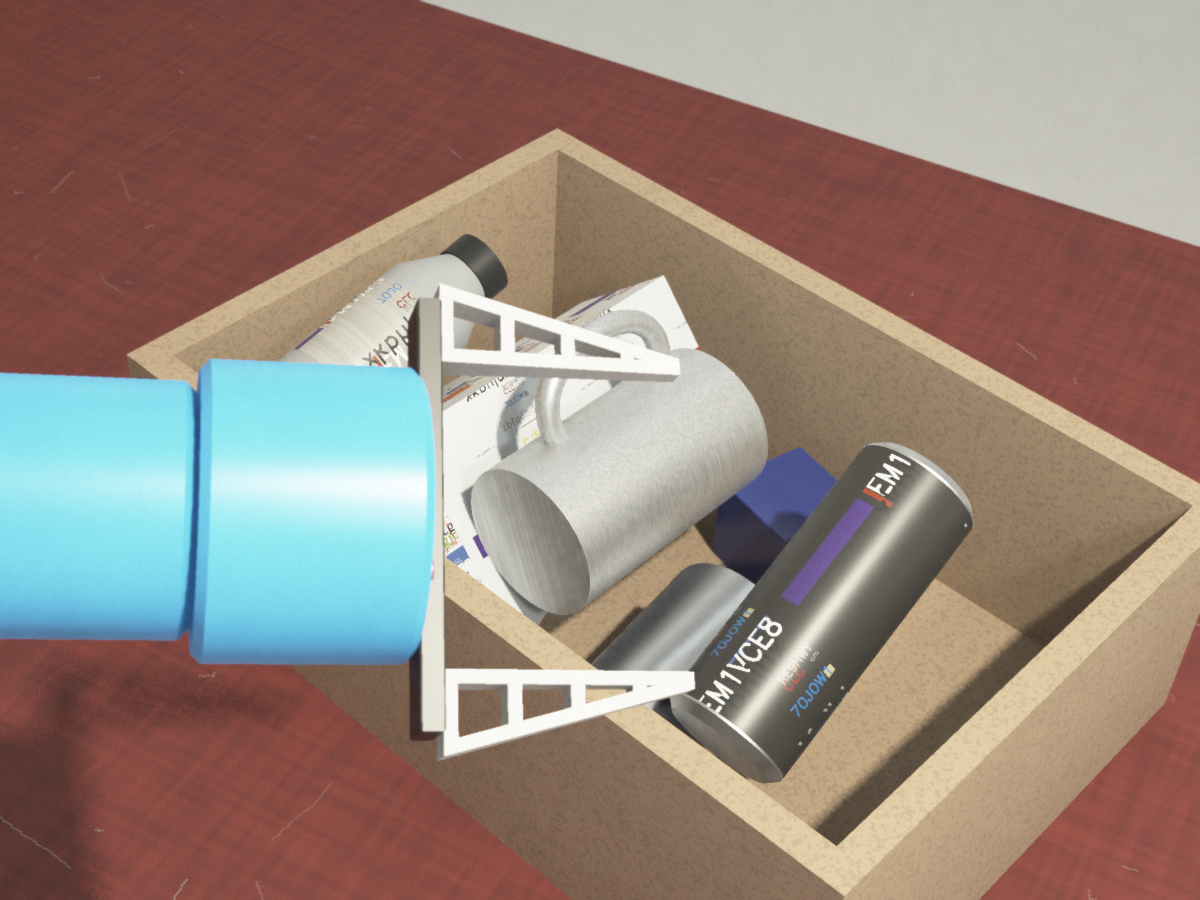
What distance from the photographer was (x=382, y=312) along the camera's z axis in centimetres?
78.3

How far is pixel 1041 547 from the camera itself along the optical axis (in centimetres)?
81.0

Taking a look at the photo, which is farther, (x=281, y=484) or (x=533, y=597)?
(x=533, y=597)

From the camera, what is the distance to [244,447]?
40.1 centimetres

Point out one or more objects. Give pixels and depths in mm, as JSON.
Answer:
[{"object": "can", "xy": [823, 610], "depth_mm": 691}]

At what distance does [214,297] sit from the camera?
1.006 m

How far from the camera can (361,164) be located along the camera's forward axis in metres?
1.109

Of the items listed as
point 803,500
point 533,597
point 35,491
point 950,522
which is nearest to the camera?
point 35,491

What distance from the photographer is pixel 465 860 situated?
74.2cm

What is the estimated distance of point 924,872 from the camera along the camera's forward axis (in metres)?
0.655

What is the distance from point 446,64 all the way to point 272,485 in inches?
33.10

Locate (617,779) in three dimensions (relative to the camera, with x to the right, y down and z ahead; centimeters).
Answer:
(0.6, 11.7, 66.1)

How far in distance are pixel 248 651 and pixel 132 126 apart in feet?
2.559

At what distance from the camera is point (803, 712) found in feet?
2.252

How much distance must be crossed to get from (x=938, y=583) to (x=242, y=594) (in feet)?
1.709

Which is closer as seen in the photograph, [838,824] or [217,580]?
[217,580]

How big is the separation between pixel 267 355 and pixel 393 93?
391mm

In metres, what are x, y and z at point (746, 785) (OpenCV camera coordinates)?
(0.049, 0.113, 0.626)
